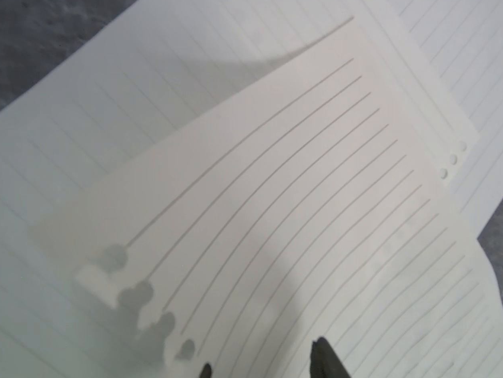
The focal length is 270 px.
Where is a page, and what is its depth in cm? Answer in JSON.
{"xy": [282, 228], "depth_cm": 10.9}
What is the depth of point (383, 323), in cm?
12.3
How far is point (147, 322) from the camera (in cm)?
9.6
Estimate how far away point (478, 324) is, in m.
0.141
